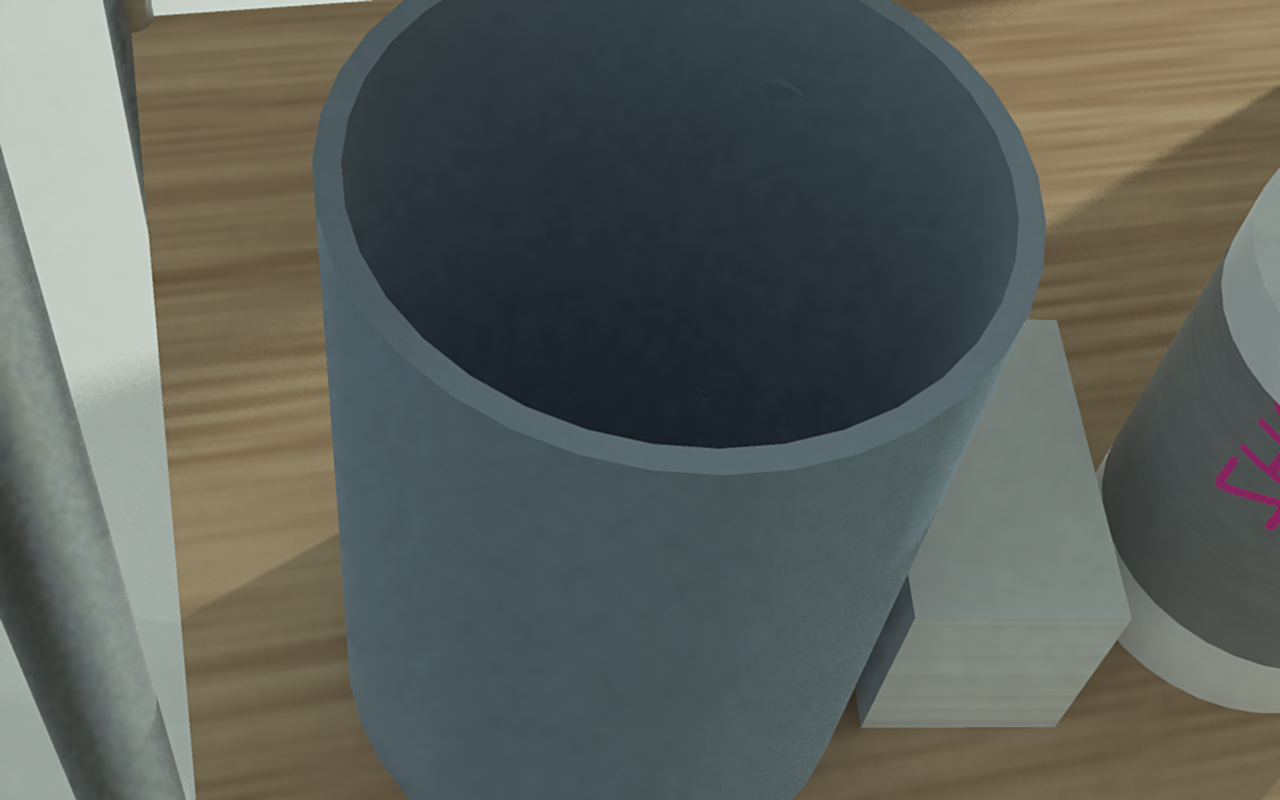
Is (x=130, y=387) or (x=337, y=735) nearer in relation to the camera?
(x=337, y=735)

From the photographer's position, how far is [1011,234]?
18.4cm

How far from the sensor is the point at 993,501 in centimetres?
24.8

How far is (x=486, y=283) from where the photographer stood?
0.243 metres

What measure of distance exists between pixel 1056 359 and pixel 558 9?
0.105 meters

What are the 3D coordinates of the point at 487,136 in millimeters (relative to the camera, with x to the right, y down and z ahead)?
(-20, -34, 218)

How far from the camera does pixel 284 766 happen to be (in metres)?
0.250

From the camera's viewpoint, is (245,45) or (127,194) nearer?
(245,45)

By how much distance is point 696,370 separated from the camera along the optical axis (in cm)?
26.7

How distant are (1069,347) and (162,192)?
0.566 feet

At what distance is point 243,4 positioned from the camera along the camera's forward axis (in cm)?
73.9

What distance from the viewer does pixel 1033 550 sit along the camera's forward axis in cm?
24.4

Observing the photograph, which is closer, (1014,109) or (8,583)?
(8,583)

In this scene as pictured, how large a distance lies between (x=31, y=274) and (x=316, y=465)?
18.5 cm

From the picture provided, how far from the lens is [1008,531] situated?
0.245 meters

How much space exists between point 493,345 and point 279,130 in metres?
0.095

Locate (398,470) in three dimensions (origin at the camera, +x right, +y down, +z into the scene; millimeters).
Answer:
(-26, 8, 179)
